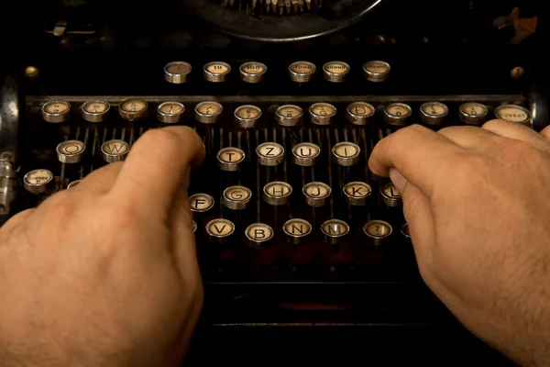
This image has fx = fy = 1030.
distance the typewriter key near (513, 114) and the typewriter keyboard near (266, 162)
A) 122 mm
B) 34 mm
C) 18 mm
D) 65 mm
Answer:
A)
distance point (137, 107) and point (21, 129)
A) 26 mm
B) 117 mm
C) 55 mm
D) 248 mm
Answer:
C)
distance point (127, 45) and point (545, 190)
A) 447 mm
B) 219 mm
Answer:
B)
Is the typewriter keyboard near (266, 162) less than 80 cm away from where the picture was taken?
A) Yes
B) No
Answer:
A)
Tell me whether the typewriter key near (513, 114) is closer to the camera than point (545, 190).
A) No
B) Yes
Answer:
A)
